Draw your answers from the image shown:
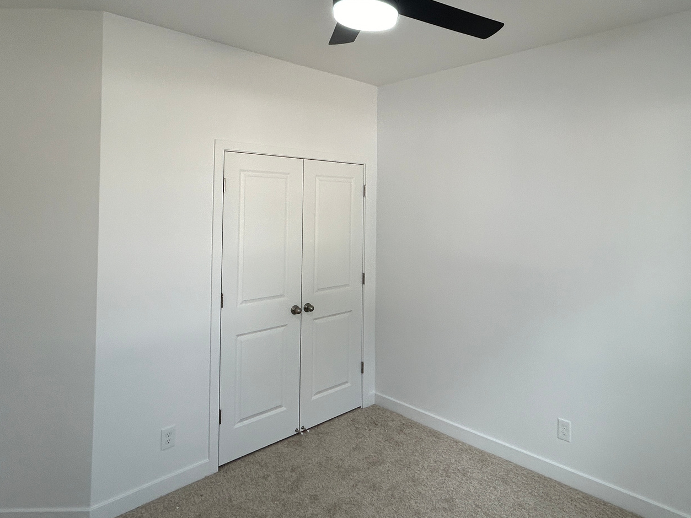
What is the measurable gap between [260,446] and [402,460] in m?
0.94

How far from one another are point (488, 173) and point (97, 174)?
7.44ft

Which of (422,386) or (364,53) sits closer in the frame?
(364,53)

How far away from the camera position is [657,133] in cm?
236

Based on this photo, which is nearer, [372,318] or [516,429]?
[516,429]

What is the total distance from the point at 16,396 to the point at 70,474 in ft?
1.56

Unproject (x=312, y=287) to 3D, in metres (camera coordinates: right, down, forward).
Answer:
(-0.21, 0.18, 3.72)

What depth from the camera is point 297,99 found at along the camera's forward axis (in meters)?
3.45

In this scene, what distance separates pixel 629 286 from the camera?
2.55 meters

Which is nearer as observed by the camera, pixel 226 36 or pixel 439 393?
pixel 226 36

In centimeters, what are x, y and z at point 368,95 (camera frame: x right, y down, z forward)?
(20, -133, 387)

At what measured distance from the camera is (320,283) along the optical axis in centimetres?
375

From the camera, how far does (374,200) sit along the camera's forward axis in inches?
158

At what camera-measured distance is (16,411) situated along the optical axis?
2851mm

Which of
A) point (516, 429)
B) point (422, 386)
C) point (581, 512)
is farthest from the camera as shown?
point (422, 386)

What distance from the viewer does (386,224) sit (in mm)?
3954

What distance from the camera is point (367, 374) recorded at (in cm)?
413

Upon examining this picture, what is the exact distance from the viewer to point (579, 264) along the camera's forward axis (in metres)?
2.76

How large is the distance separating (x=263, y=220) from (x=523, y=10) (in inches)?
81.4

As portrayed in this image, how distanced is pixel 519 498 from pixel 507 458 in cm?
41

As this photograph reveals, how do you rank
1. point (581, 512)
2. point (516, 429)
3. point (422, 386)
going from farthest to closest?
point (422, 386), point (516, 429), point (581, 512)

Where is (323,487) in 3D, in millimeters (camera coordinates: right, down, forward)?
(-92, 1278, 3070)

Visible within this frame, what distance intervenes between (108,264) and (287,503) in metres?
1.59
